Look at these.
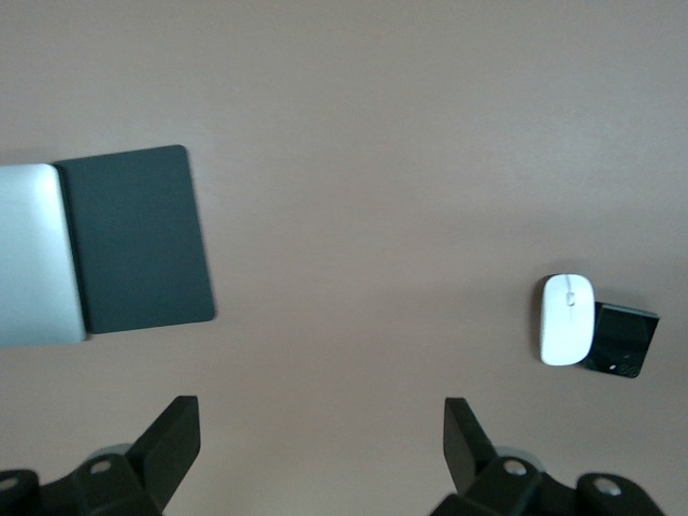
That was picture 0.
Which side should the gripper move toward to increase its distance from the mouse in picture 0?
left
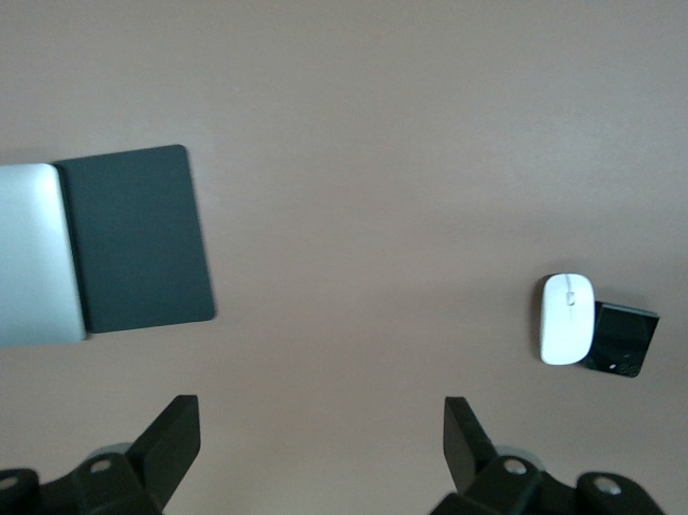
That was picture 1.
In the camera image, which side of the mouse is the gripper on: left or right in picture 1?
left
